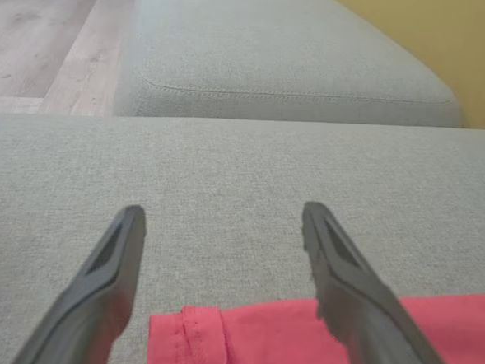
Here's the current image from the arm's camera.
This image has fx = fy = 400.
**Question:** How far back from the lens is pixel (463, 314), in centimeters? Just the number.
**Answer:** 22.3

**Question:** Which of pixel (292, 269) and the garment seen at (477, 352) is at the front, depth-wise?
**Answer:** garment seen at (477, 352)

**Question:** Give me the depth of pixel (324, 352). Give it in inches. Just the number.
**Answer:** 7.9

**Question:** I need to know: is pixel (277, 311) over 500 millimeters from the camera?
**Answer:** nope

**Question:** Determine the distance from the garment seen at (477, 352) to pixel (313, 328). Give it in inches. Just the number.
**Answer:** 3.3

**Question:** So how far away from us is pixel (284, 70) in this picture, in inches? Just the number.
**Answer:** 24.4

